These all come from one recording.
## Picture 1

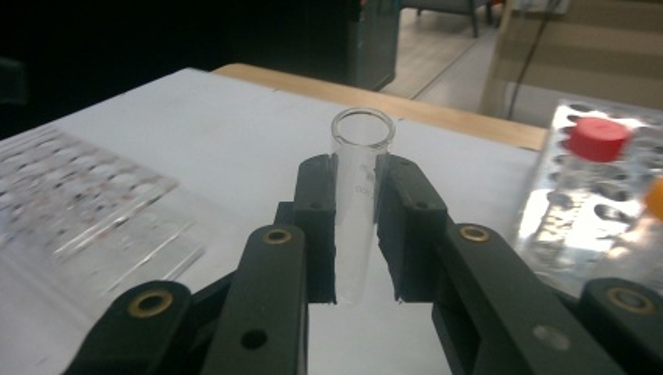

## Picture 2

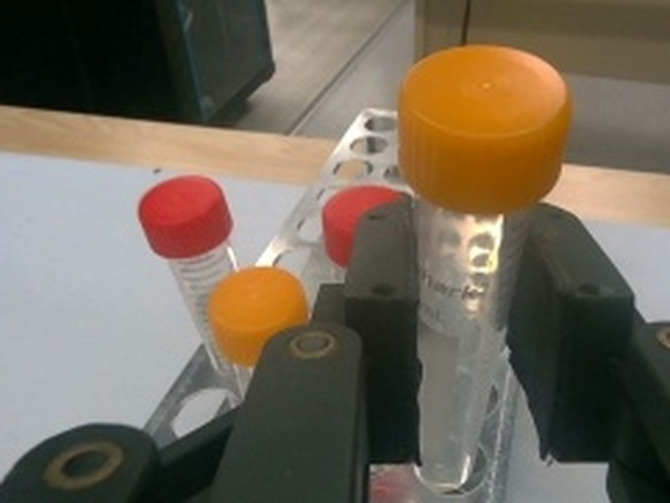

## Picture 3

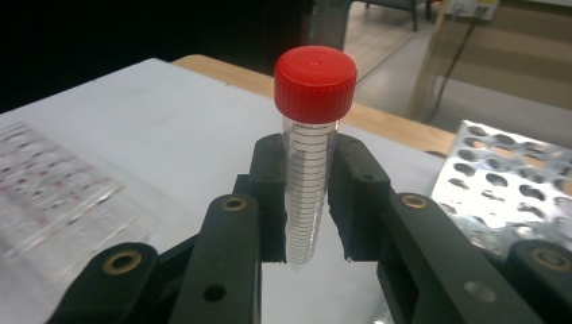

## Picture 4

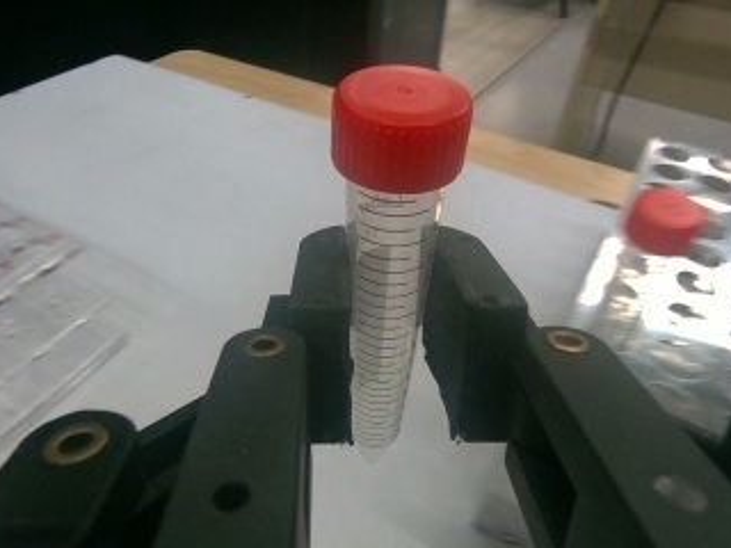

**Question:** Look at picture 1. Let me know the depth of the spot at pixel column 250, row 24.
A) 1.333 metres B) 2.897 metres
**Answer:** A

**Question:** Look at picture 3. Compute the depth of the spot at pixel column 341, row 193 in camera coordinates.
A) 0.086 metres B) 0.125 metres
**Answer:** A

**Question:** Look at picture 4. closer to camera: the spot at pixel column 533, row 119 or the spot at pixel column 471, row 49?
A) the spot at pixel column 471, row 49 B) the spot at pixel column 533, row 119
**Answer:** B

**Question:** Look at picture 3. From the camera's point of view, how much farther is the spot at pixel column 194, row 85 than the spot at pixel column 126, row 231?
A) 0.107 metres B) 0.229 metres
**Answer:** B

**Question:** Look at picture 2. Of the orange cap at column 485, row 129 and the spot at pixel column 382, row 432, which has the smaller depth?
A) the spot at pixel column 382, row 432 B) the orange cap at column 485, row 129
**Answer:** B

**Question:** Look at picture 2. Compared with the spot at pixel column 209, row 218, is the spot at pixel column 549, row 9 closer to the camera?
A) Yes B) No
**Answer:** B

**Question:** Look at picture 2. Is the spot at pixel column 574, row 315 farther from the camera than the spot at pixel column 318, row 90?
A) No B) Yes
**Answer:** A

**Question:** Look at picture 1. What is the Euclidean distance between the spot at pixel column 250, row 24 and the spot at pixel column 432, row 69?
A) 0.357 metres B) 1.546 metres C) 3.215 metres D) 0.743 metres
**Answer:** B

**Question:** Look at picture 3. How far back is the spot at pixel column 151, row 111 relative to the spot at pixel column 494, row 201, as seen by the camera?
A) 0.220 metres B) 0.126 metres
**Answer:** A

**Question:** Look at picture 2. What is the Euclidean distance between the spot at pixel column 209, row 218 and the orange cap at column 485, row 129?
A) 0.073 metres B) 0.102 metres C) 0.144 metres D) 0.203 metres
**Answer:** B

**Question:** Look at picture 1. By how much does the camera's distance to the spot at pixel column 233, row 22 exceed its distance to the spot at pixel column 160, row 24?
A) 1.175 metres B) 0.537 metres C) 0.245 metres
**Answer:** C

